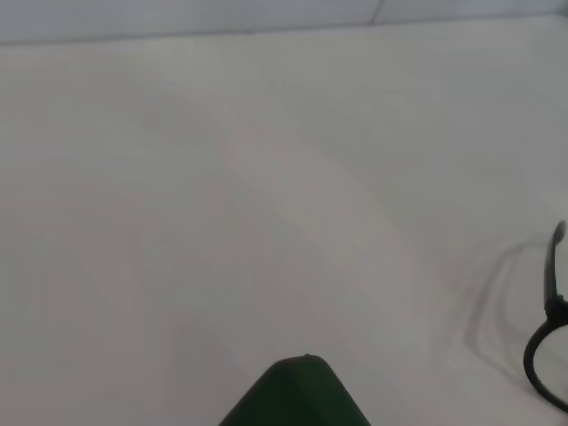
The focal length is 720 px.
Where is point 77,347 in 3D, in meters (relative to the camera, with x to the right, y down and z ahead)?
(-0.080, 0.052, 0.282)

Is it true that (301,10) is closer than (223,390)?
No

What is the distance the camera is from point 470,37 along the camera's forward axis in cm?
68.3

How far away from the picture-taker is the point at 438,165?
49.1 centimetres

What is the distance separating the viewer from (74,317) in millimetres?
291

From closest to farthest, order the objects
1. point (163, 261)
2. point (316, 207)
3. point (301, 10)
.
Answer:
point (163, 261) → point (316, 207) → point (301, 10)

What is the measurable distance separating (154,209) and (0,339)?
0.105 meters

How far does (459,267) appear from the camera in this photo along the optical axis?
0.414 meters

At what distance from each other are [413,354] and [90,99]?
0.219 metres

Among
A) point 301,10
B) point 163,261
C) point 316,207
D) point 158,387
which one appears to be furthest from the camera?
point 301,10

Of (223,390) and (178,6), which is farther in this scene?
(178,6)

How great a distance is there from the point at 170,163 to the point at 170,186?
0.019 m

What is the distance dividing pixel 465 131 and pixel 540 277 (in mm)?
146

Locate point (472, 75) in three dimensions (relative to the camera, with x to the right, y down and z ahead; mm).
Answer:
(162, -119, 625)

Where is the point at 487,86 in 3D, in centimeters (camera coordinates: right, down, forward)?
(17.5, -10.9, 62.1)

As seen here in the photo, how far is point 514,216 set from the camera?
47.9 centimetres

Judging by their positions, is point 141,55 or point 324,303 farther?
point 141,55

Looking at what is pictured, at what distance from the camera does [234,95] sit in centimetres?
45.9

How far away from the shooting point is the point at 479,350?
369 mm

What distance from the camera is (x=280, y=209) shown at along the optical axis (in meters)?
0.392

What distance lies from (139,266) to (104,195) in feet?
0.151

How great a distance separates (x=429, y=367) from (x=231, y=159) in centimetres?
15.7

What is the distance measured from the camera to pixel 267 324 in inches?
12.89
